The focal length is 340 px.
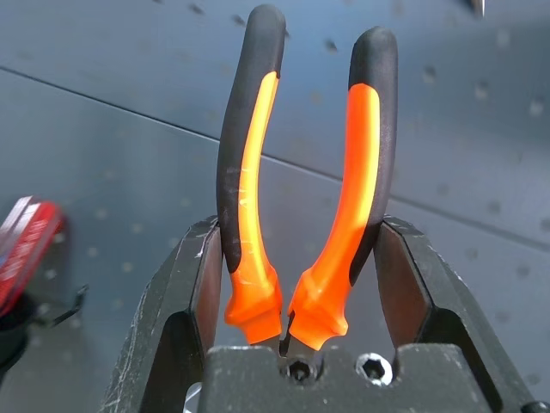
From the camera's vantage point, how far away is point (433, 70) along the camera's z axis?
0.171 m

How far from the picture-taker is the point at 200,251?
106 millimetres

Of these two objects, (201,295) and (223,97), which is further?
(223,97)

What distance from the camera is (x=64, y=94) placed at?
0.207m

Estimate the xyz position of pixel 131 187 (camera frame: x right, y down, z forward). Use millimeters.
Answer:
(-83, -10, 204)

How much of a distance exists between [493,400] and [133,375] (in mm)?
73

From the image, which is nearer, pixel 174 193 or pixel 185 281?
pixel 185 281

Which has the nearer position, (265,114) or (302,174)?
(265,114)

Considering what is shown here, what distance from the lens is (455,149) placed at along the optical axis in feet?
0.563

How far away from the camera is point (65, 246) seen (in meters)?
0.216

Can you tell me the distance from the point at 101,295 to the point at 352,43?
0.209m

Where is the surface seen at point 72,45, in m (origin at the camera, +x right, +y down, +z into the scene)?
(-0.119, -0.095, 0.203)

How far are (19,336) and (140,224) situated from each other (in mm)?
79

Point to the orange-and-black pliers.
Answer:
(357, 189)

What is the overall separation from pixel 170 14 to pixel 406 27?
127 mm

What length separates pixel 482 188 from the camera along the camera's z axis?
17.0cm

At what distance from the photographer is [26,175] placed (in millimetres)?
218

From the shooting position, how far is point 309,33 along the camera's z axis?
179mm
